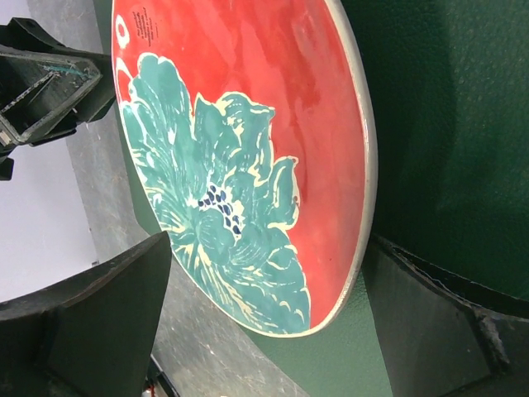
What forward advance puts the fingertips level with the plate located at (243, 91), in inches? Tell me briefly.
It's 2.5 in.
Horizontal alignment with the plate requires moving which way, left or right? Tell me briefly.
Going by the photo, left.
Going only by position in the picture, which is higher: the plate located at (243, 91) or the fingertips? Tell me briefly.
In the picture, the plate located at (243, 91) appears higher than the fingertips.
